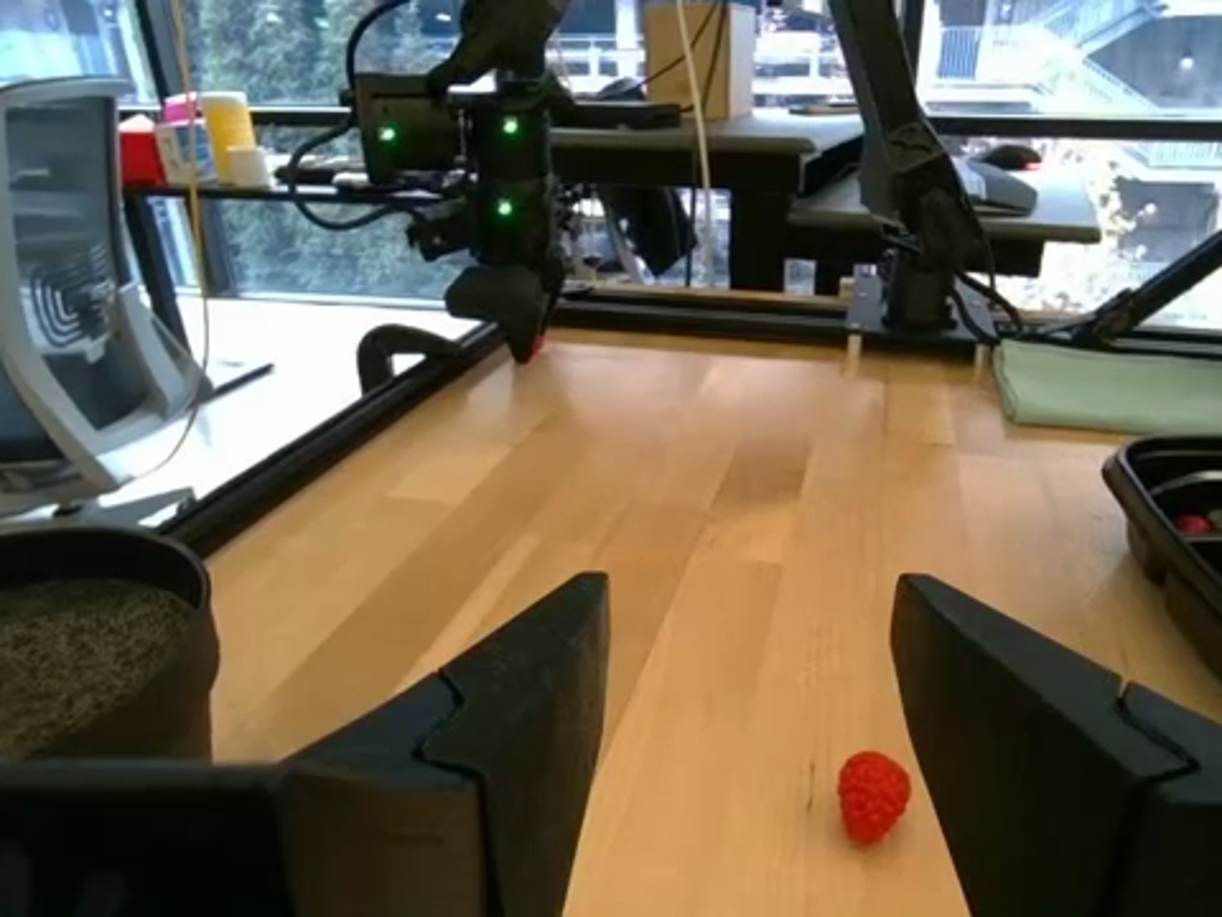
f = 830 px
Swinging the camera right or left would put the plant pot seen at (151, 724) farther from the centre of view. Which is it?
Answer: right
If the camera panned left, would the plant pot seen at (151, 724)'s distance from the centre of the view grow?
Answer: no
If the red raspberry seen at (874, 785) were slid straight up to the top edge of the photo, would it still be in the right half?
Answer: yes
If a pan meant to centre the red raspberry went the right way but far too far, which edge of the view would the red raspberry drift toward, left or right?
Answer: left
